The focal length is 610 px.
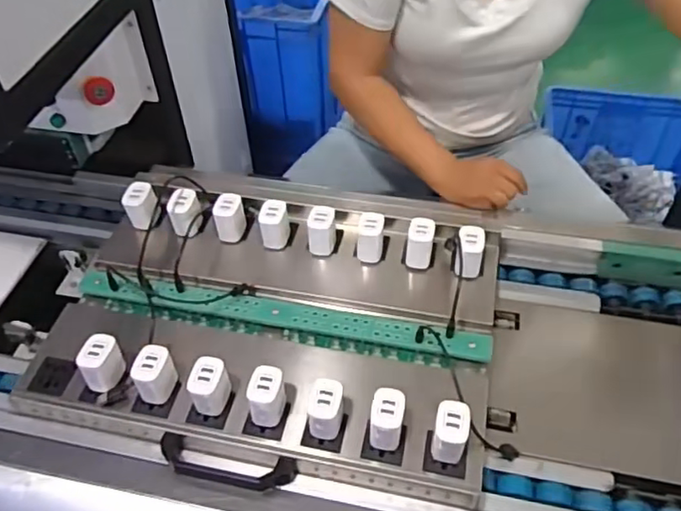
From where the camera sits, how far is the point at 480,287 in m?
0.720

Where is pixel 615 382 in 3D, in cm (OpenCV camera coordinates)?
(37.8, 17.5, 84.1)

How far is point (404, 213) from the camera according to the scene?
31.57 inches

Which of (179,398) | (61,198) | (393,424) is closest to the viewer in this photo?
(393,424)

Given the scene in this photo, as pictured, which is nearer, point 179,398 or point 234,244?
point 179,398

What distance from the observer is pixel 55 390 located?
0.642 metres

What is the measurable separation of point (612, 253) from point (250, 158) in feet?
2.567

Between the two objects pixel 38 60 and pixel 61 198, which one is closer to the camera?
pixel 38 60

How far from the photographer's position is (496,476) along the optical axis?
619 millimetres

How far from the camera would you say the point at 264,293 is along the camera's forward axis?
739mm

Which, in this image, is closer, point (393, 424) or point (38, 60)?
point (393, 424)

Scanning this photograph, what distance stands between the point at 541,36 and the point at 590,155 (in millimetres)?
917

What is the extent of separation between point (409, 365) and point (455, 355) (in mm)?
50

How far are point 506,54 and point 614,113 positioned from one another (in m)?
0.916

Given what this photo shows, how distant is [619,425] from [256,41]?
0.939 meters

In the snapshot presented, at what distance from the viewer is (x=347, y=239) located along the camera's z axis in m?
0.784

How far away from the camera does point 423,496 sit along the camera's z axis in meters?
0.575

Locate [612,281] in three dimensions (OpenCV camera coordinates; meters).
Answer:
(0.350, 0.034, 0.786)

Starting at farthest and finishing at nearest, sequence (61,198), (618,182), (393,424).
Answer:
(618,182) → (61,198) → (393,424)

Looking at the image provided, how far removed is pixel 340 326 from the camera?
2.240 feet

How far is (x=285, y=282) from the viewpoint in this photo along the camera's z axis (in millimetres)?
803

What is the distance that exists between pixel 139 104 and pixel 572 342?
0.714 metres

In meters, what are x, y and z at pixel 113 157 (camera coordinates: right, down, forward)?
(-0.349, -0.150, 0.938)
